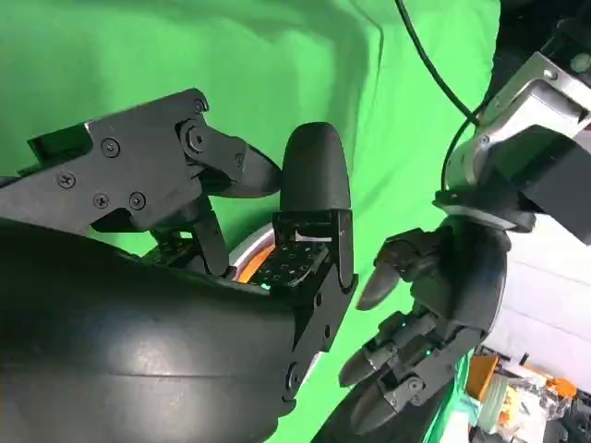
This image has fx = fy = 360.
From where the picture was taken, pixel x=530, y=106 is about 21.0 centimetres away.
From where the picture was taken, pixel x=517, y=123 is about 21.2 centimetres away.
From where the picture was taken, pixel x=474, y=293 is about 21.5 centimetres away.
